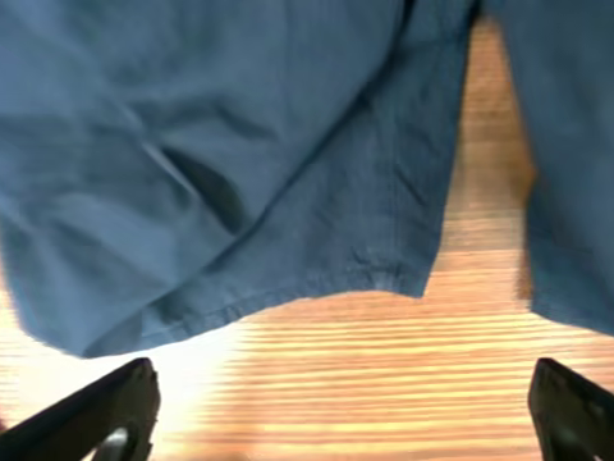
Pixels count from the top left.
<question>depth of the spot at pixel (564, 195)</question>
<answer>208 millimeters.</answer>
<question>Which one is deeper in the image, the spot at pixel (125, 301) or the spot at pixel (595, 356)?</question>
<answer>The spot at pixel (595, 356).</answer>
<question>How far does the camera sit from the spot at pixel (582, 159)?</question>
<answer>200 millimeters.</answer>
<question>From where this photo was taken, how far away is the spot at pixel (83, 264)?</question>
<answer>216 millimeters.</answer>
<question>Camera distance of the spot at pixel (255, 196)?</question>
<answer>216 millimeters.</answer>
